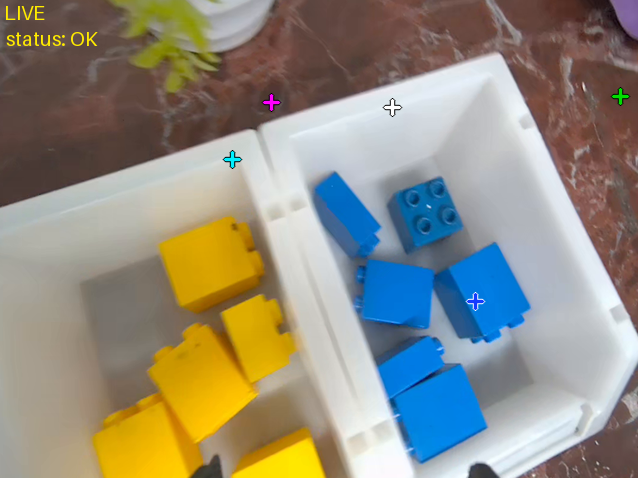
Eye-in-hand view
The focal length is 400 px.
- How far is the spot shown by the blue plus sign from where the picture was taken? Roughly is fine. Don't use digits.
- Two hundred six millimetres.
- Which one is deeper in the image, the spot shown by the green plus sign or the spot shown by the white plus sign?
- The spot shown by the green plus sign.
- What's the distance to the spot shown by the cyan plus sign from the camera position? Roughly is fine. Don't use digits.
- One hundred sixty-nine millimetres.
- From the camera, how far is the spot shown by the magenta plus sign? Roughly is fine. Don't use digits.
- Two hundred sixty-five millimetres.
